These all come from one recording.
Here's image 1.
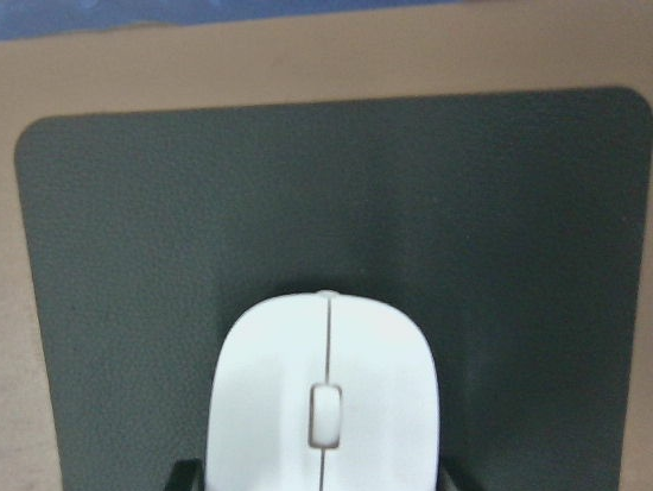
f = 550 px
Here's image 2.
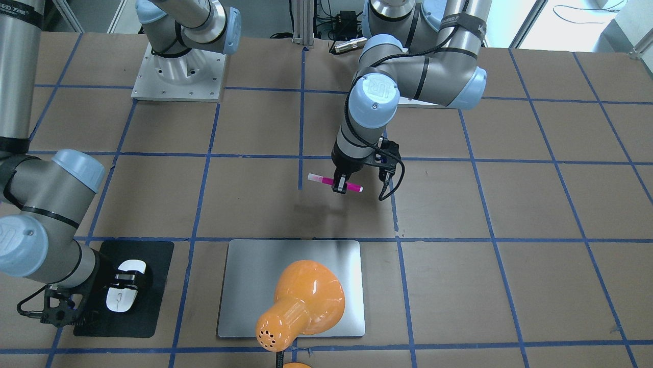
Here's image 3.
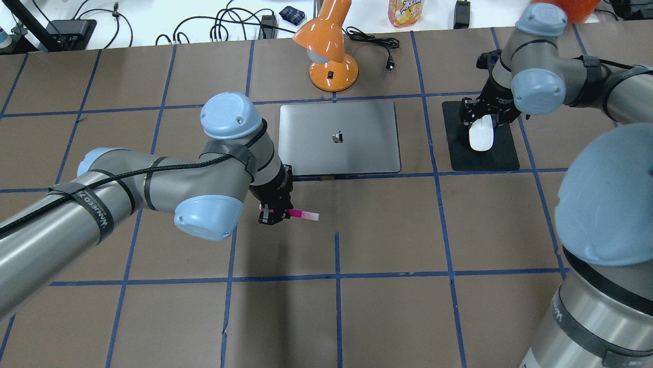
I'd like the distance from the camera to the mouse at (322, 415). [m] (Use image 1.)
0.134 m
